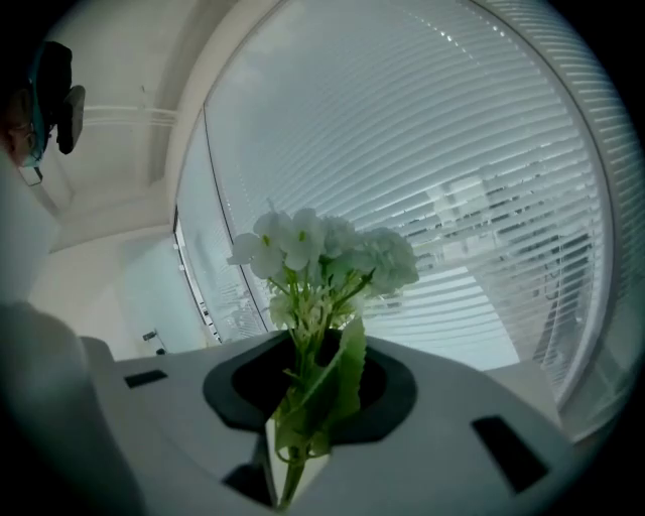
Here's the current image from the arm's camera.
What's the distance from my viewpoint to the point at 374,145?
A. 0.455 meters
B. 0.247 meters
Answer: B. 0.247 meters
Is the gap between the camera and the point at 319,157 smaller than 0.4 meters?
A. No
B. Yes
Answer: B. Yes
